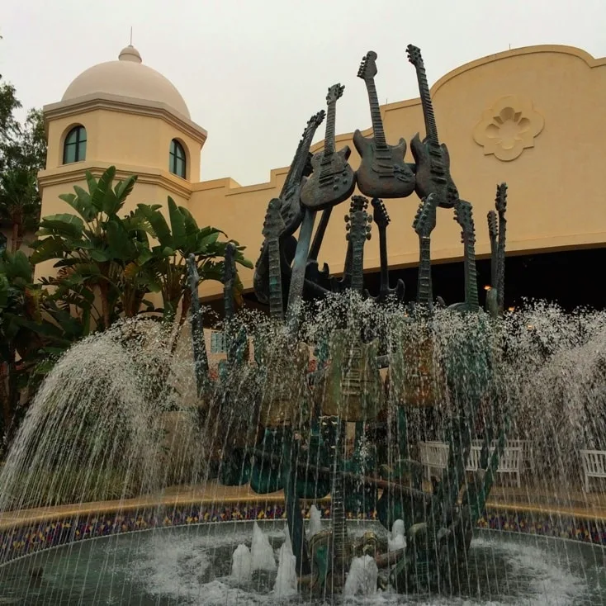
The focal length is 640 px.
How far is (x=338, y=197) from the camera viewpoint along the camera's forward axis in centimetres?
542

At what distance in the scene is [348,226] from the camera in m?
5.35

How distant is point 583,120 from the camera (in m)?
13.1

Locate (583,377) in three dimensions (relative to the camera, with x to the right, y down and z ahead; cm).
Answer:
(479, 128, 1091)

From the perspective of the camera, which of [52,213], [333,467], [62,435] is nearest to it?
[333,467]

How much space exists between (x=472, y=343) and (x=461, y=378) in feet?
0.93

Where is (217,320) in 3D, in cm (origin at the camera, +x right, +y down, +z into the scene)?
(-245, 51, 1828)

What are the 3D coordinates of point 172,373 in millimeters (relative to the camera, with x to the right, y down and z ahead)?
(-2456, 1325, 11984)

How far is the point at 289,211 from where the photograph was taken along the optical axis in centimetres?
584

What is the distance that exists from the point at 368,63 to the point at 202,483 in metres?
8.85

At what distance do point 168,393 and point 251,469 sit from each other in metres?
6.40

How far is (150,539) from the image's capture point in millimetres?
7531

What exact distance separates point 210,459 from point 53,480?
567 cm

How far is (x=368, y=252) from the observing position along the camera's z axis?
562 inches

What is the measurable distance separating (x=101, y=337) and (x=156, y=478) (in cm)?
291

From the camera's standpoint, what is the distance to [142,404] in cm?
1179

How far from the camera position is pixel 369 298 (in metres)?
5.95

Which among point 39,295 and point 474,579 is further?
point 39,295

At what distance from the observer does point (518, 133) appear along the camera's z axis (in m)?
13.5

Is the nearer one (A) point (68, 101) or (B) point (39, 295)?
(B) point (39, 295)

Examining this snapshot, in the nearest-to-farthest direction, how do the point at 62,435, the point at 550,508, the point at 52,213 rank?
1. the point at 550,508
2. the point at 62,435
3. the point at 52,213

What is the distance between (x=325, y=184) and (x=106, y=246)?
31.3 ft
